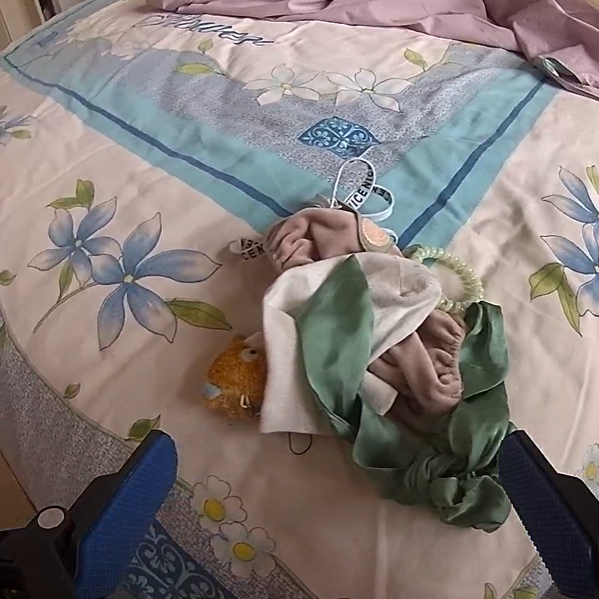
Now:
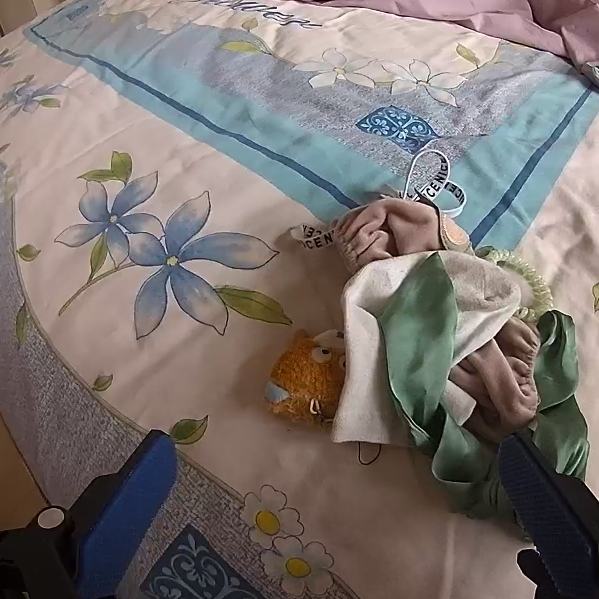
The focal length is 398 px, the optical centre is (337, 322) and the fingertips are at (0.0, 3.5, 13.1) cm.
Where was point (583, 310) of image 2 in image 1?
[517, 299]
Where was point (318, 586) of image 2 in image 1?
[263, 569]
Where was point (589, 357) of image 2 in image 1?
[522, 345]
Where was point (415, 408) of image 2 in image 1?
[335, 400]
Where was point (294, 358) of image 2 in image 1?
[226, 359]
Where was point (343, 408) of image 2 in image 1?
[268, 401]
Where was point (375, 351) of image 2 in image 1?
[293, 349]
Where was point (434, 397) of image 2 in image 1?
[351, 389]
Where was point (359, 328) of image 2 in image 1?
[277, 328]
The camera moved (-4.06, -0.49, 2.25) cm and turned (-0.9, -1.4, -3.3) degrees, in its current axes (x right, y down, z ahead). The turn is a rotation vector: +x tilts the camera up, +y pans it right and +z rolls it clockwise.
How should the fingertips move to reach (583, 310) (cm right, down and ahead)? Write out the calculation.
Same point in image 1: (517, 299)
Lens distortion: too large to triangulate
Depth ≈ 27.0 cm
Right of the camera ≈ 19.3 cm
Down from the camera ≈ -1.0 cm
From the fingertips = (right, down, depth) - fingertips = (19.3, -1.0, 27.0) - (0.0, 3.5, 13.1) = (19.3, -4.5, 13.9) cm
Between the fingers? no
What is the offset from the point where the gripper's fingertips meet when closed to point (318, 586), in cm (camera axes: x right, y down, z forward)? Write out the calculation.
Same point in image 1: (263, 569)
Lens distortion: too large to triangulate
Depth ≈ 20.1 cm
Right of the camera ≈ -1.2 cm
Down from the camera ≈ 15.9 cm
From the fingertips = (right, down, depth) - fingertips = (-1.2, 15.9, 20.1) - (0.0, 3.5, 13.1) = (-1.2, 12.4, 7.0) cm
Between the fingers? no
